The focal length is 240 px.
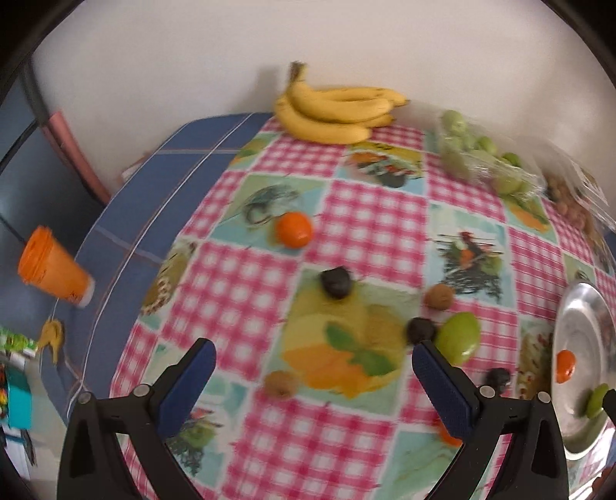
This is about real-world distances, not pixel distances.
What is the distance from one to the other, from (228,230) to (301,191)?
4.09 inches

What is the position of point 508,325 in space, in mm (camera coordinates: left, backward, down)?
(-210, -184, 59)

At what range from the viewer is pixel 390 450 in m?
0.15

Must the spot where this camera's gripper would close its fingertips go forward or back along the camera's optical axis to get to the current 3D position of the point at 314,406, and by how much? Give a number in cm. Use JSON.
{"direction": "forward", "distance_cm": 4.5}

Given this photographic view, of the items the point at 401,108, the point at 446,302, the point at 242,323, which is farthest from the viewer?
the point at 401,108

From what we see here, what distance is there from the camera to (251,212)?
28.2 centimetres

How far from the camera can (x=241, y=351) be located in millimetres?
203

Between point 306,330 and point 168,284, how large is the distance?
17.3 cm

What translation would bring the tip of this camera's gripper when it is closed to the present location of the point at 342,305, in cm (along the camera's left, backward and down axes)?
(-2.8, -8.6, -0.3)

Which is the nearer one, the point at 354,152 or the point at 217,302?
the point at 217,302

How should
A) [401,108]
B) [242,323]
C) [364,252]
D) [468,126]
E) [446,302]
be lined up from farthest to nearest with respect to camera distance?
[401,108], [468,126], [364,252], [242,323], [446,302]

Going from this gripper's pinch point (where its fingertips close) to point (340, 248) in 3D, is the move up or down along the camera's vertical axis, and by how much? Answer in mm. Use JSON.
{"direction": "up", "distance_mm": 58}

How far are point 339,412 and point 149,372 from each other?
20.0 centimetres

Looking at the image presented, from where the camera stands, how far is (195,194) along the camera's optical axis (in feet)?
1.04

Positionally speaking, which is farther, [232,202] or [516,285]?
[232,202]

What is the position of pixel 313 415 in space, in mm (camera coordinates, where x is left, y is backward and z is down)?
(-1, -172, 121)

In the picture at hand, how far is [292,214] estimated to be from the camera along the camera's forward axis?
0.762ft

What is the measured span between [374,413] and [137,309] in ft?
0.93

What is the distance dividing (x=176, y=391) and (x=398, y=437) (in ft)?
0.58

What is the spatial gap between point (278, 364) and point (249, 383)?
0.104 ft

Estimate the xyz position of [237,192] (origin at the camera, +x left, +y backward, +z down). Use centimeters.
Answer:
(10.3, -30.2, -10.8)

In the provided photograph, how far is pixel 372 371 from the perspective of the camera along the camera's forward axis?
18.6cm

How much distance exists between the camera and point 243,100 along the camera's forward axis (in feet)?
1.37

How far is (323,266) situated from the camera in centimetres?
23.8

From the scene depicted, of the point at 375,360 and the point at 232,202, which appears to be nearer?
the point at 375,360

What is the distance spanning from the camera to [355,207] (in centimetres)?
26.9

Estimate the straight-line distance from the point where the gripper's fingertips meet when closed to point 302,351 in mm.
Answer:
78
